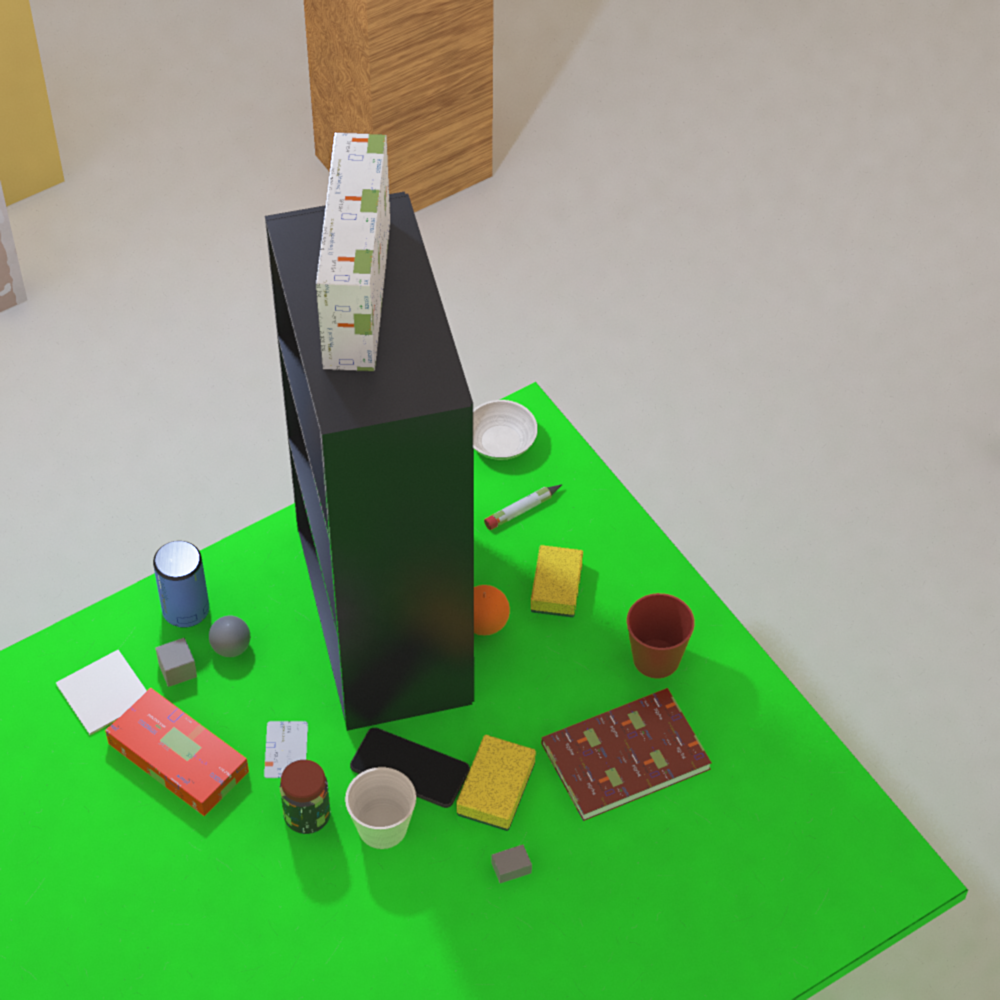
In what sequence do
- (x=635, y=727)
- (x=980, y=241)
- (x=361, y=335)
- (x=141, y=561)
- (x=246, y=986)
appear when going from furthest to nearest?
(x=980, y=241) → (x=141, y=561) → (x=635, y=727) → (x=246, y=986) → (x=361, y=335)

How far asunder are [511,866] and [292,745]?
350 millimetres

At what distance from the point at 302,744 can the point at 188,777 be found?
164 mm

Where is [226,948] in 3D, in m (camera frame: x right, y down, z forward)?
(-0.345, 0.566, 3.027)

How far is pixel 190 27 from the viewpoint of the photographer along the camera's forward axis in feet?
16.259

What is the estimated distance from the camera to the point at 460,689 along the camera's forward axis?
3206mm

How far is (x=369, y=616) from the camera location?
9.891ft

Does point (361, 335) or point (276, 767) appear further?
point (276, 767)

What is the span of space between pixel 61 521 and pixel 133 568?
6.61 inches

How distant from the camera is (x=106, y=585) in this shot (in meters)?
4.122

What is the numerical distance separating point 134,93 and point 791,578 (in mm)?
1714

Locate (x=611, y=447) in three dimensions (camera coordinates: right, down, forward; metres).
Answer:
(0.200, -0.094, 4.309)

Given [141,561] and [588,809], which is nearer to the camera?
[588,809]

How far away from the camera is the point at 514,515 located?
342.0cm

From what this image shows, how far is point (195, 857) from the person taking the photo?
10.182 feet

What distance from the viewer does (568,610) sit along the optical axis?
3.316 meters

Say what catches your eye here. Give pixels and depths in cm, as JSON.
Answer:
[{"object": "phone", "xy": [413, 762], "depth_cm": 318.1}, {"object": "block", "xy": [511, 863], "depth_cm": 307.4}]

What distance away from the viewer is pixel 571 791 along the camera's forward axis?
314.6cm
